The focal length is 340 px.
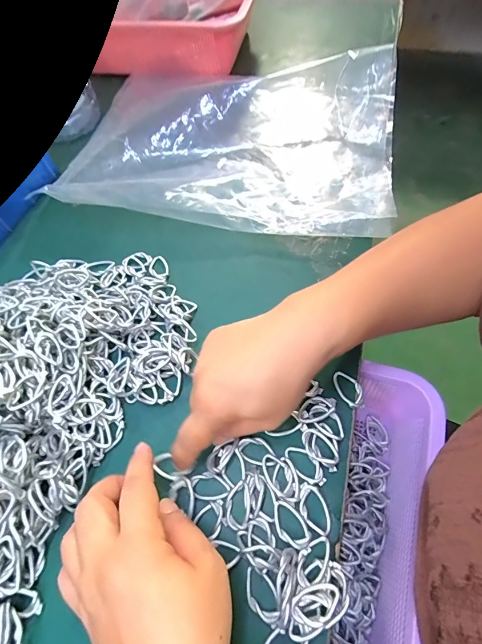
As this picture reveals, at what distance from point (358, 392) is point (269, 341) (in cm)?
10.8

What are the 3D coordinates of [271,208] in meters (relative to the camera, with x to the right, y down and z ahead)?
(0.034, -0.125, 0.381)

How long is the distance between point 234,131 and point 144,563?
0.453 m

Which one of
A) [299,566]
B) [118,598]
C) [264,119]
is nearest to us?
[118,598]

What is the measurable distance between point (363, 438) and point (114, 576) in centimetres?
25.8

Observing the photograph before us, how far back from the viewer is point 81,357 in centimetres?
28.8

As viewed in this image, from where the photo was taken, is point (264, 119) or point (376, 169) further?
point (264, 119)

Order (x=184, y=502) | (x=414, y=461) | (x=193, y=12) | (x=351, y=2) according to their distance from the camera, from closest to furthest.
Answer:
(x=184, y=502), (x=414, y=461), (x=193, y=12), (x=351, y=2)

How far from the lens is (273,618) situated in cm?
21.6

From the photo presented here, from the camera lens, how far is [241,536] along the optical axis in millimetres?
237

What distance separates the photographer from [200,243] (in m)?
0.371

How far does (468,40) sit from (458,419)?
6.067ft

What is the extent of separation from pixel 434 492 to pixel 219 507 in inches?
5.58

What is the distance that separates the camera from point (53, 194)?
0.378 meters

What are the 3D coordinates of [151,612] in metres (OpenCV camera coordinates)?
(-0.044, 0.142, 0.169)

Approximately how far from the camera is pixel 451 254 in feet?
0.830

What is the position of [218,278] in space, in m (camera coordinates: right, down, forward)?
(-0.023, -0.044, 0.346)

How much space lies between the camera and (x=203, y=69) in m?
0.482

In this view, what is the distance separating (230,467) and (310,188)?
0.301 metres

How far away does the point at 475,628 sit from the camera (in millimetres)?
152

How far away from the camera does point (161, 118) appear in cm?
42.9

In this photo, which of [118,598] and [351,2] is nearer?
[118,598]

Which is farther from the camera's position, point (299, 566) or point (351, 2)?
point (351, 2)
